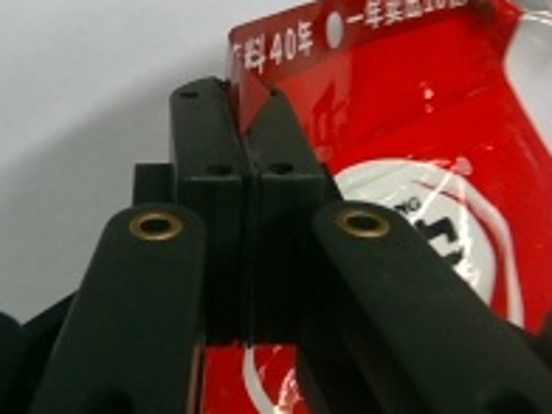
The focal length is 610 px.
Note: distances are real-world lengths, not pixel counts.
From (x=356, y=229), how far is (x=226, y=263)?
2.0 cm

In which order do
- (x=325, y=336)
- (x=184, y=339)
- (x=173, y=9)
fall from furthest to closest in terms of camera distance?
(x=173, y=9)
(x=325, y=336)
(x=184, y=339)

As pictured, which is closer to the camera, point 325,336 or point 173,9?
point 325,336

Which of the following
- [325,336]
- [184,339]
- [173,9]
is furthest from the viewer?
[173,9]

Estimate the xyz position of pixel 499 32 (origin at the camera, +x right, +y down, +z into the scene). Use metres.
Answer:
(0.059, -0.047, 0.170)

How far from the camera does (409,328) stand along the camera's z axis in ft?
0.209

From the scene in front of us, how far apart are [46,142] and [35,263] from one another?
0.098ft

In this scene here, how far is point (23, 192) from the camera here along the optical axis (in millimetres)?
133

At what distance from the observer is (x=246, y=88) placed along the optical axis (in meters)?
0.111

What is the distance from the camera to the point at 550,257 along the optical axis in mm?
179

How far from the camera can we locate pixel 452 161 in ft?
0.530

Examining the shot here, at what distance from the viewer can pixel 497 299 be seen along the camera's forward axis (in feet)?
0.507

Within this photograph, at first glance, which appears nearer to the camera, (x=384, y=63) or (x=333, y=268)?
(x=333, y=268)

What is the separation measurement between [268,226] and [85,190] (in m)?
0.068

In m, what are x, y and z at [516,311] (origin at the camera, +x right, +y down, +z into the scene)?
(0.057, 0.025, 0.159)

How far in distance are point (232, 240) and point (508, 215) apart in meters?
0.106

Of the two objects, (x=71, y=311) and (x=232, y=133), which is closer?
(x=71, y=311)

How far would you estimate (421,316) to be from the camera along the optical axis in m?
0.066

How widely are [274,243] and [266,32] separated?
4.7 centimetres

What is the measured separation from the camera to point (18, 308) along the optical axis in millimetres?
124

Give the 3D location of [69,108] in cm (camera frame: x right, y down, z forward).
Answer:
(-5.1, -2.4, 14.4)

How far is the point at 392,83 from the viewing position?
0.484 ft
